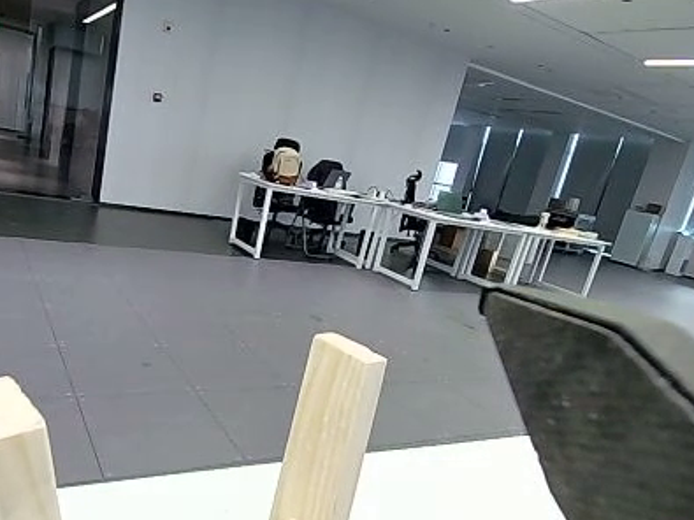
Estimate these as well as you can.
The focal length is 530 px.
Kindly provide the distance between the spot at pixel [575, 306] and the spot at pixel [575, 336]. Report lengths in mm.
5mm

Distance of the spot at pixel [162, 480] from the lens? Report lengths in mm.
483mm

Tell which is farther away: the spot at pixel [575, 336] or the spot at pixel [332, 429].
the spot at pixel [332, 429]

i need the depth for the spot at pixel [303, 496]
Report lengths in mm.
223mm

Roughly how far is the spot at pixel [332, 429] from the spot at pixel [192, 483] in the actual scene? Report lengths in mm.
344mm

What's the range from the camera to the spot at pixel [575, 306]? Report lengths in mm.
79mm

